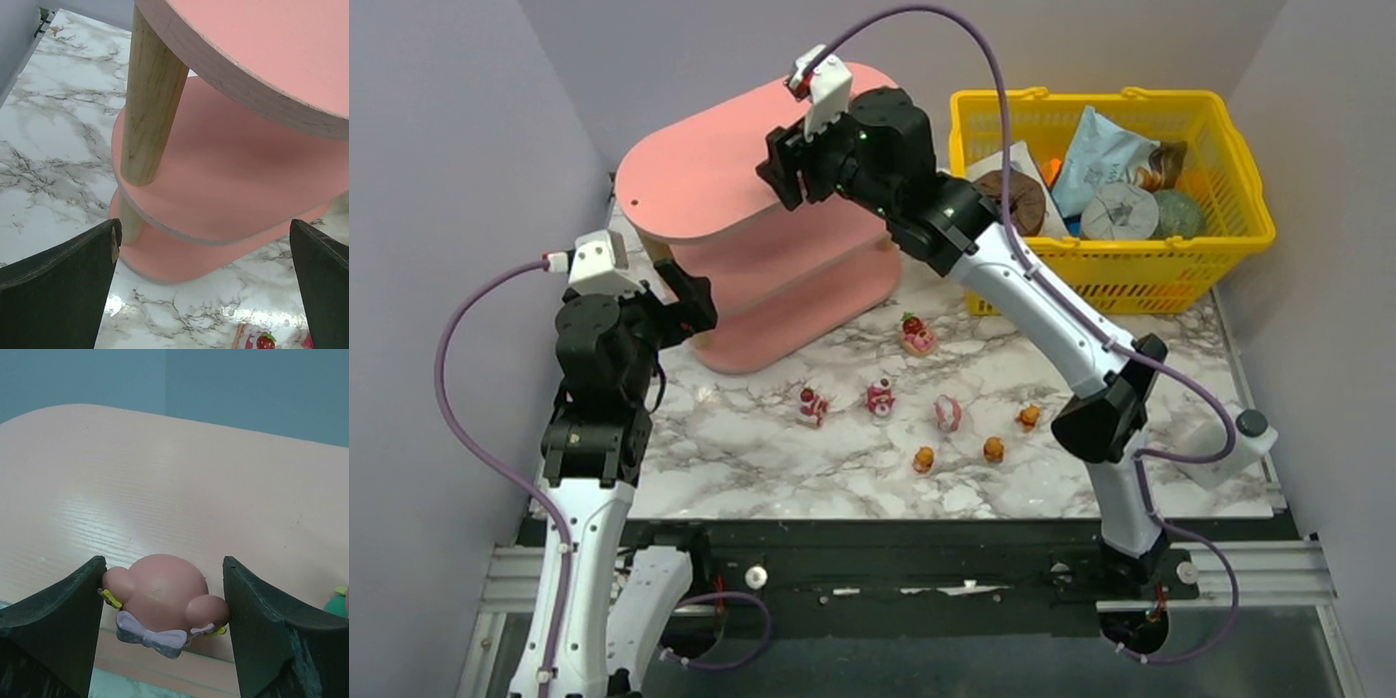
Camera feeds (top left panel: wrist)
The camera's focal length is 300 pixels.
Is the strawberry cake at <260, 346> positioned less than 100 millimeters from the arm's fingertips? Reply YES or NO. -> NO
